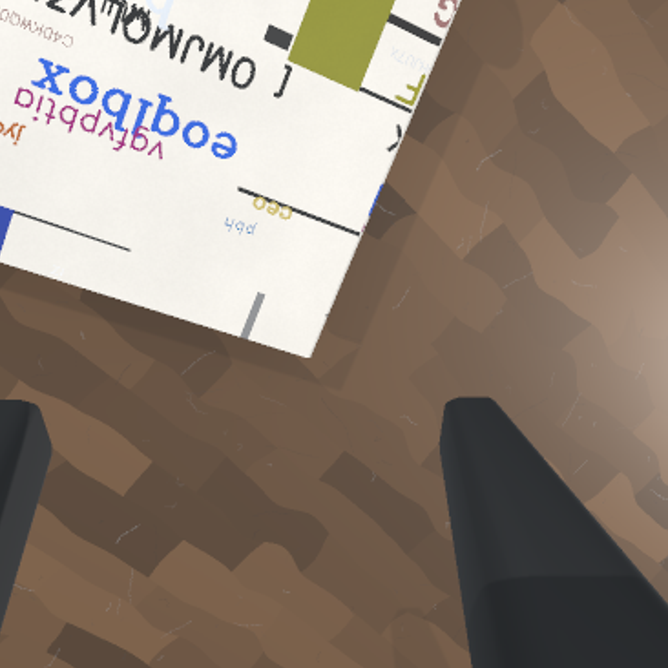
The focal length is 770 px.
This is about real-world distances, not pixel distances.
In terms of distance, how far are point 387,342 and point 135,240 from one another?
0.085 metres

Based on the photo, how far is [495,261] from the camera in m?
0.238

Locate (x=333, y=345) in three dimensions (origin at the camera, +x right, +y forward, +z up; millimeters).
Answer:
(0, 233, -3)

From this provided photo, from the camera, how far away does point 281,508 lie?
0.812 feet

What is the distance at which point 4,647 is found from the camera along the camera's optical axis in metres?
0.238

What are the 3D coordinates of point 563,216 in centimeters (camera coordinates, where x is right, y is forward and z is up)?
(7.1, 23.9, 3.6)

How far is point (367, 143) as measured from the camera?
19.9 centimetres

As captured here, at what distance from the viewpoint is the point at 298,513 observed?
9.83 inches

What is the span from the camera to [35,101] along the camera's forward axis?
175 millimetres

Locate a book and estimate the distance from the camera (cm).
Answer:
(163, 44), 17.8 cm

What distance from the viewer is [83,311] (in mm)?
210

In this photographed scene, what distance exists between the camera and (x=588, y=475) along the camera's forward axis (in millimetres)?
276
